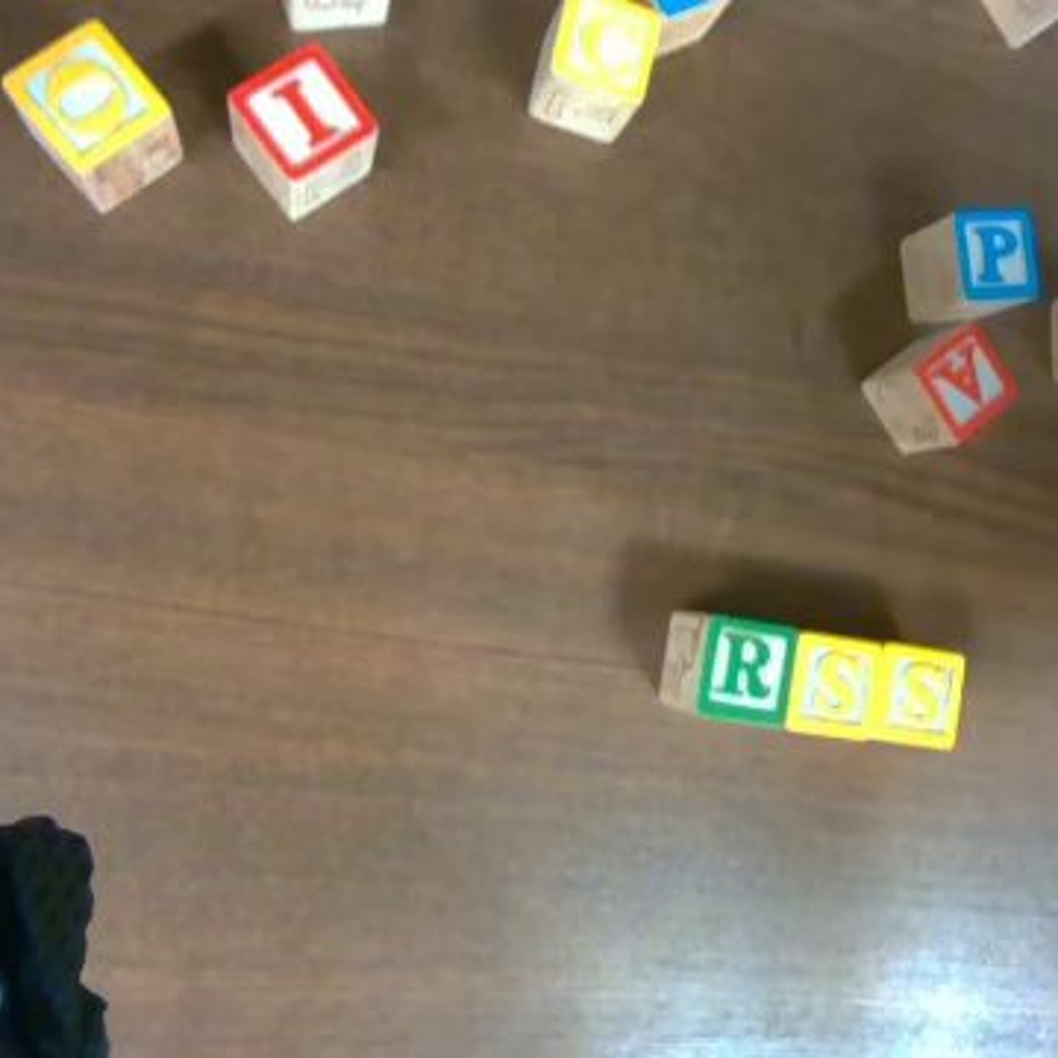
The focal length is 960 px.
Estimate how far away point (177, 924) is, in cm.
27.3
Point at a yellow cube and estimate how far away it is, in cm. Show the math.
Location: (918, 692)
Endpoints: (911, 746), (925, 650)
Size in pixels = sqrt((925 - 911)^2 + (746 - 650)^2) = 97 px
Physical size ≈ 3.1 cm
Depth = focal length * physical size / size in pixels = 960 * 3.1 / 97 = 30.7 cm
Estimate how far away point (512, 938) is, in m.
0.298
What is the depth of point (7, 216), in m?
0.271
